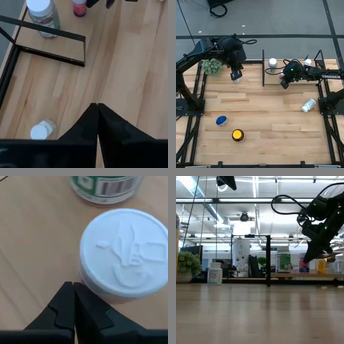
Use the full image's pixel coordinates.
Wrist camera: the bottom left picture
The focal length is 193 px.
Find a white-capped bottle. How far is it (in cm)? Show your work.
Position in the image: (128, 252)
Edges: (123, 209), (132, 298)
Apparent size = √((132 - 123)² + (298 - 209)²) = 89 px
Real size ≈ 4.5 cm
Depth = focal length · real size / apparent size = 193 · 4.5 / 89 = 9.8 cm
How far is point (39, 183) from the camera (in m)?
0.18
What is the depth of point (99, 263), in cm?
9.2
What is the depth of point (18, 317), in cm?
19.2
